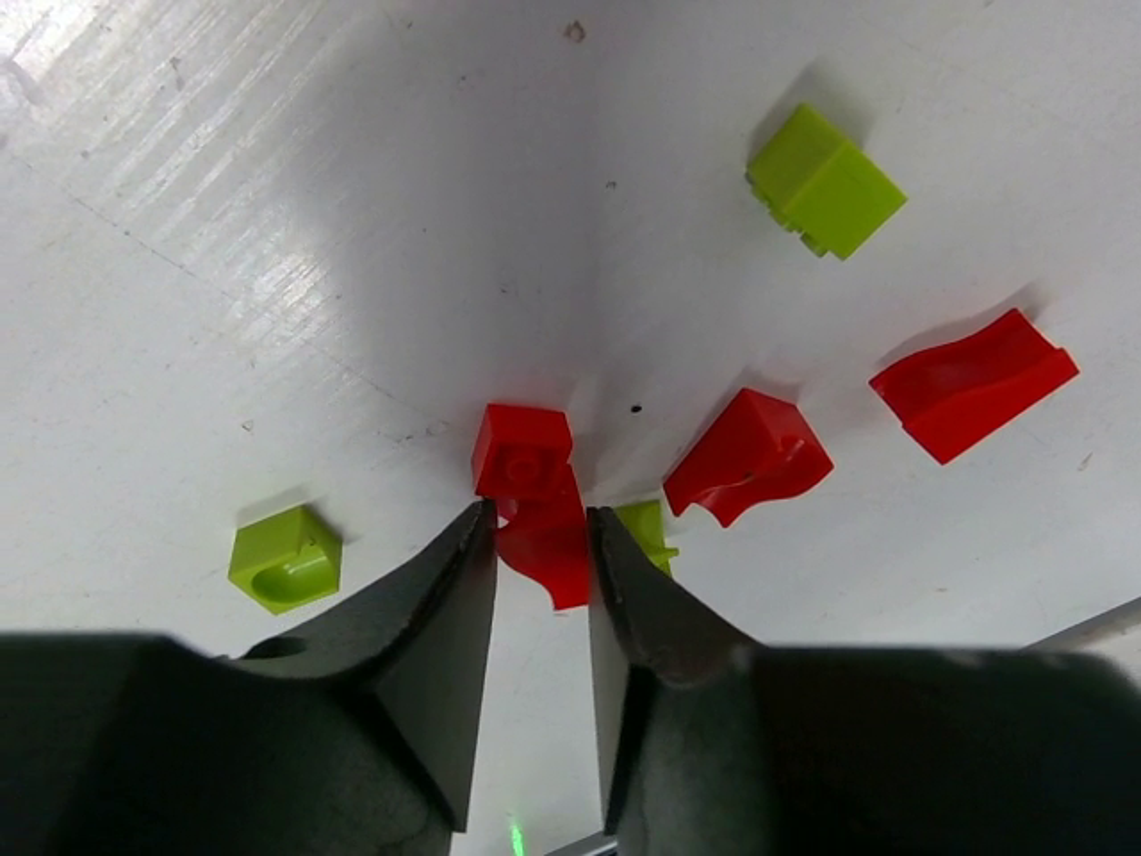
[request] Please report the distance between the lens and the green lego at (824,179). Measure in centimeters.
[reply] approximately 10.1 cm
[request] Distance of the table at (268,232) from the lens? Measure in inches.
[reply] approximately 4.2 in
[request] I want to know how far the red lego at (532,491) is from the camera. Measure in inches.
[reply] approximately 5.5 in
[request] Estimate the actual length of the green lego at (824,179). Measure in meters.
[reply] approximately 0.022 m
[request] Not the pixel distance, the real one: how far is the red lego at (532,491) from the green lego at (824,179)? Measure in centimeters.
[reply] approximately 7.6 cm
